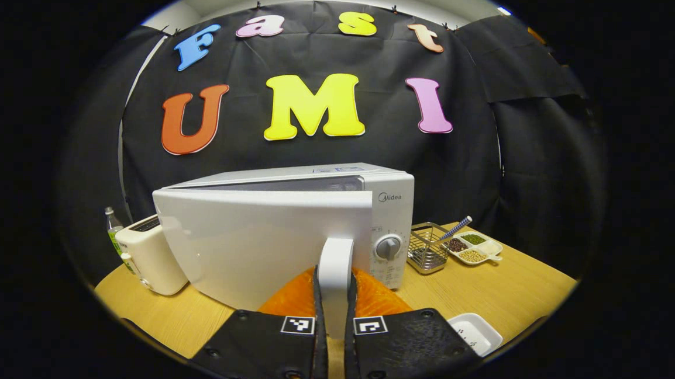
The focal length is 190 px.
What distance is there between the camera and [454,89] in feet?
2.017

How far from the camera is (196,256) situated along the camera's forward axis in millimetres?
156

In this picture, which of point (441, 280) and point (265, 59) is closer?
point (441, 280)

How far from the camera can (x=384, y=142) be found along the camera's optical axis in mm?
622

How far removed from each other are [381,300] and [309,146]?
0.569 metres

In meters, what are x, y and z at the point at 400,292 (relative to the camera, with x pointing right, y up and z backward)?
(0.114, -0.212, -0.276)

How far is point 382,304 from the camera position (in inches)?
3.11

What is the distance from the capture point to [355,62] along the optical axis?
22.42 inches

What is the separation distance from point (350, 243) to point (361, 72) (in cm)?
72.0

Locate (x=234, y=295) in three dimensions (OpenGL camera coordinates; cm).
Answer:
(-12.3, -14.4, -16.3)

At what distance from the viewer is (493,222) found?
0.743m

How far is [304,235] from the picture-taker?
0.431 feet

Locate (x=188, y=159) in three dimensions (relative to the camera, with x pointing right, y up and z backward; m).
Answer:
(-0.511, 0.116, -0.483)

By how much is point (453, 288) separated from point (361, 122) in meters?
0.608

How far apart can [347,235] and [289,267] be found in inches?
2.38

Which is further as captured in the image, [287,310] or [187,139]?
[187,139]

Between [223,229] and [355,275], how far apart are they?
0.387 ft

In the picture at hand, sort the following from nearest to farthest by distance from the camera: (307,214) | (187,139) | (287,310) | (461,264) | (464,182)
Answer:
(287,310) < (307,214) < (461,264) < (187,139) < (464,182)

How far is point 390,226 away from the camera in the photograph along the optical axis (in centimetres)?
23.8

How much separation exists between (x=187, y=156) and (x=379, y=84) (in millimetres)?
760

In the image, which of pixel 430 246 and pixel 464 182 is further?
pixel 464 182

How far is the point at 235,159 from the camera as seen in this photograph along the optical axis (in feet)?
1.769

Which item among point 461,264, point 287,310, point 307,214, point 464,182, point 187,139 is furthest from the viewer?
point 464,182
